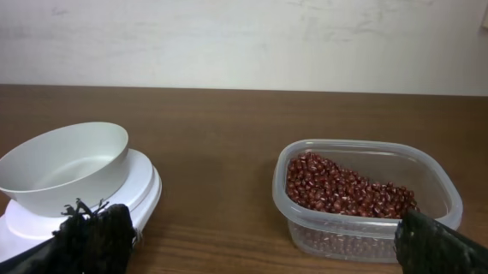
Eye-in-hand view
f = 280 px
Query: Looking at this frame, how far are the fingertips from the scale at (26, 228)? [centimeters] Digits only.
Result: 29.7
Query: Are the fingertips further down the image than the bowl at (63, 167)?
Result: yes
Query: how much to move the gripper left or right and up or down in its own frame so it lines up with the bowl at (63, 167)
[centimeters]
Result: 24.6 left, 11.8 down
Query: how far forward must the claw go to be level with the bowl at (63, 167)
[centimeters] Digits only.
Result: 20.2
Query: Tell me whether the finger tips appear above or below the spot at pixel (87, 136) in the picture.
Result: below
